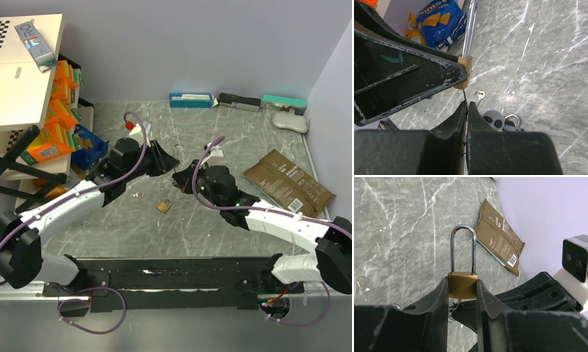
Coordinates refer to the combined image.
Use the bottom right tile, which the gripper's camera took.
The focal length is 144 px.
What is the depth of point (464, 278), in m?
0.137
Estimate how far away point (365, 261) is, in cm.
26.6
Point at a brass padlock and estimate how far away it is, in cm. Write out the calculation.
Pixel: (462, 282)
Opposite edges: (462, 224), (462, 299)
Size in pixels = 299 − 224 = 75 px
Physical size ≈ 6.9 cm
Distance = focal length × physical size / size in pixels = 144 × 6.9 / 75 = 13.2 cm
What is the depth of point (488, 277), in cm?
50.6
